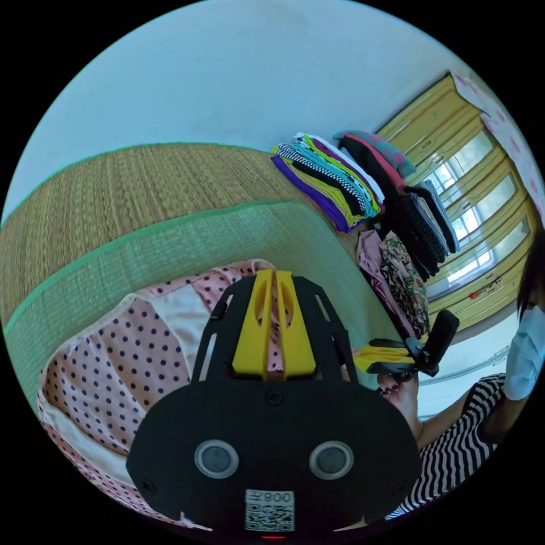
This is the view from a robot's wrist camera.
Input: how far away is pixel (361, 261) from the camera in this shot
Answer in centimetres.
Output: 51.1cm
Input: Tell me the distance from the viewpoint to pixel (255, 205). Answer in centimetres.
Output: 35.3cm
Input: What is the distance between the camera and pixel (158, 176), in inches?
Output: 9.2in
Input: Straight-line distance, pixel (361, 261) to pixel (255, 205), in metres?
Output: 0.402m
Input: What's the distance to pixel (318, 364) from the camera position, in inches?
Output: 2.5in
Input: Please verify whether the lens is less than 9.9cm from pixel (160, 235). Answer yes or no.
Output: No
